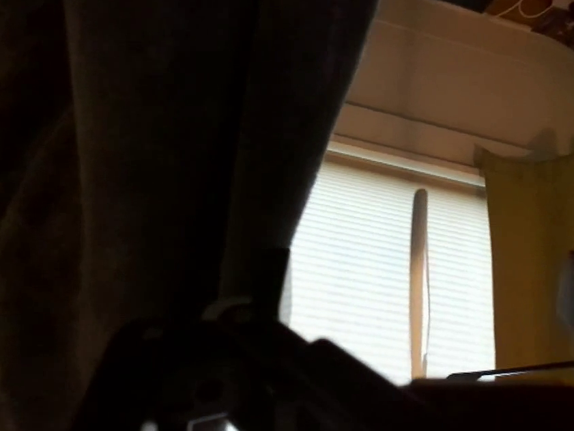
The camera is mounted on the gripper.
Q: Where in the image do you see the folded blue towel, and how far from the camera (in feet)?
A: no folded blue towel visible
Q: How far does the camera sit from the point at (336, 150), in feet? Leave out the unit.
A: 4.4
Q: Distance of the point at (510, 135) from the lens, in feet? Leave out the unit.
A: 5.0
